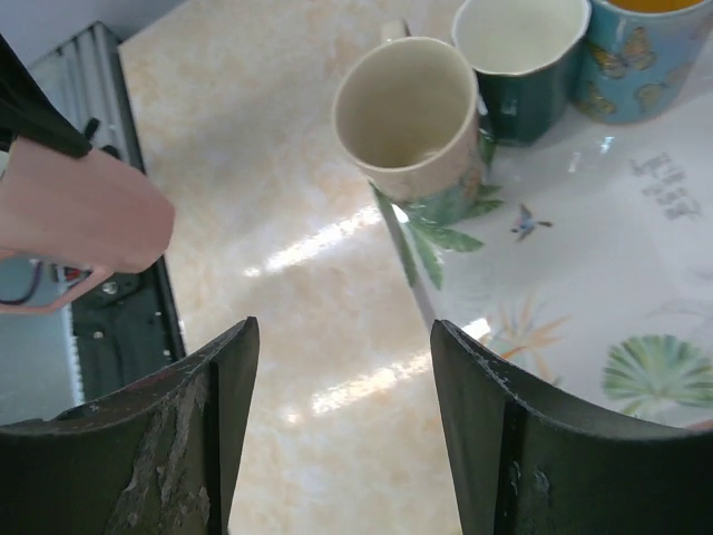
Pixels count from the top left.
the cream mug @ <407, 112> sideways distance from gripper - right 4.3 centimeters
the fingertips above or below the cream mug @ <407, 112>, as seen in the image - below
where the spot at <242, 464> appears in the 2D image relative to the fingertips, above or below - below
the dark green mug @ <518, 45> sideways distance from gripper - right 11.8 centimeters
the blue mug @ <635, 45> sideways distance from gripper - right 17.9 centimeters
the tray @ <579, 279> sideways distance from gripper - right 17.9 centimeters
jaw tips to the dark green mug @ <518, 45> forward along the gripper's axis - 23.4 centimeters
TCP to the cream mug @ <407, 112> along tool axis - 22.2 centimeters
